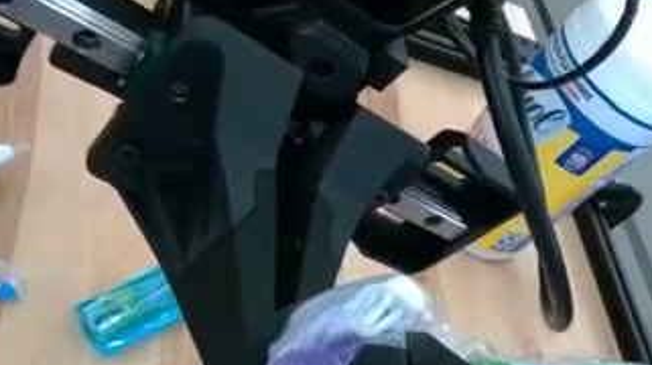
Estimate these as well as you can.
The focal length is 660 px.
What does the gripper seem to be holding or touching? It seems to be touching something purple and white in clear plastic wrapping.
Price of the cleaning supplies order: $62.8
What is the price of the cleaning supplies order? $62.8
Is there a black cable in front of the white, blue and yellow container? Yes, a black cable hangs in front of it.
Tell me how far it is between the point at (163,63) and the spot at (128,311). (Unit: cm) 25.0
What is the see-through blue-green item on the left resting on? A light wooden surface
